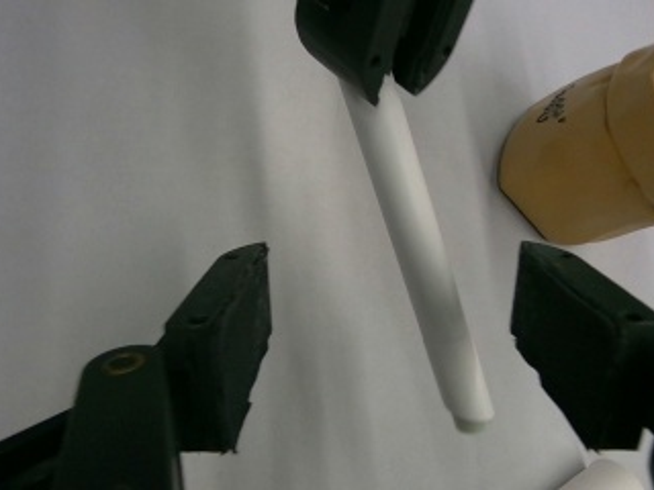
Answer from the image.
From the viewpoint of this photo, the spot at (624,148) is 160 mm away.
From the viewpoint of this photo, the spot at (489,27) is 245 mm away.
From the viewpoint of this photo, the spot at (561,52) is 274 mm away.
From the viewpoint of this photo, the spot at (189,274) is 141 mm away.
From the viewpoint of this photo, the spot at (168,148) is 148 mm away.
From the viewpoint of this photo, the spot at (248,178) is 158 mm away.
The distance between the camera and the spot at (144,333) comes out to 131 mm.
